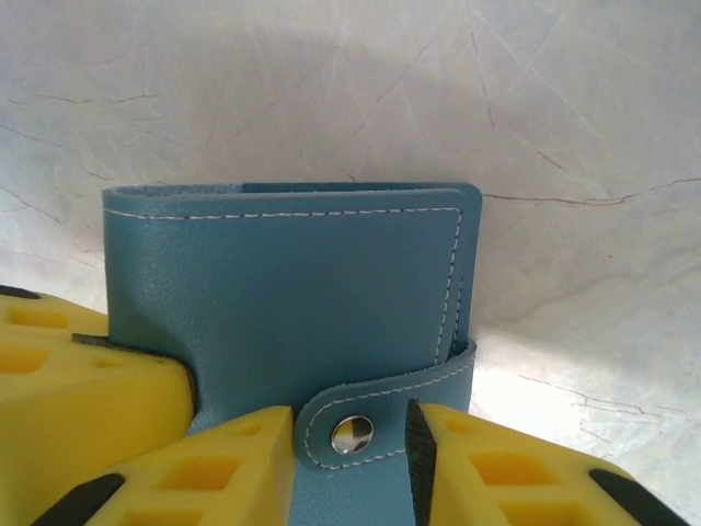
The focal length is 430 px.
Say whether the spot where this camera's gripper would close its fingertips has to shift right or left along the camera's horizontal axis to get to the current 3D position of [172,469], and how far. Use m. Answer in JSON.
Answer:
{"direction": "left", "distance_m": 0.028}

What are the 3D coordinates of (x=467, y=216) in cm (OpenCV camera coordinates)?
(2.8, -1.1, 9.8)

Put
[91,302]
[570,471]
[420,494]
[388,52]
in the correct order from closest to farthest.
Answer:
[570,471]
[420,494]
[388,52]
[91,302]

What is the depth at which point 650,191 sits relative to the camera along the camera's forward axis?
0.097 m

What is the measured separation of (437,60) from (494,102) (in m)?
0.017

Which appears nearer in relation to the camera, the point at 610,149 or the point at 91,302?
the point at 610,149

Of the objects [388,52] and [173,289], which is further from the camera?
[388,52]

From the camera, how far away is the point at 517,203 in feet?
0.347

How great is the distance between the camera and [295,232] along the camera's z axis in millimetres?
85

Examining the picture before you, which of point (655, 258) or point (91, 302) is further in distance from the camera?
point (91, 302)

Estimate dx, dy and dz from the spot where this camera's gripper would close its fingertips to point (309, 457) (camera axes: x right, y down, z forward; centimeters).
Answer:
(-0.9, 0.7, 0.1)

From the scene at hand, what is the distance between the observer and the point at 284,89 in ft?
0.378

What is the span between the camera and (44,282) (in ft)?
0.531

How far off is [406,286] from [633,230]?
55 mm

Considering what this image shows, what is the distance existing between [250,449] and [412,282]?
1.90 inches

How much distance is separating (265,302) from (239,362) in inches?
0.55

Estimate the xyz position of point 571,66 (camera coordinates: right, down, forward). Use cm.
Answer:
(5.0, -4.4, 9.5)

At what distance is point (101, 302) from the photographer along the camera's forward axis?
0.156 meters

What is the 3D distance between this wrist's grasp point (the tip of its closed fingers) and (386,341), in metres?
0.020

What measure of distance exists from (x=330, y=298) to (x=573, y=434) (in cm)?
8.1

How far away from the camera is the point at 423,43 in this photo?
102 millimetres

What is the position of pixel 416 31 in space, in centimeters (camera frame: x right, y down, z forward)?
(1.7, -5.6, 10.2)

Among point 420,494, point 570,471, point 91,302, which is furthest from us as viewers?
point 91,302

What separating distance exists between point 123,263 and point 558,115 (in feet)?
0.327

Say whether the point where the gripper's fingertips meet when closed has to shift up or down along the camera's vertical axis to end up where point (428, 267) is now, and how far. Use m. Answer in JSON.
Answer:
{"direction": "up", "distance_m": 0.034}

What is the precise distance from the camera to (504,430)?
0.074m

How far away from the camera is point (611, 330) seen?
0.107 metres
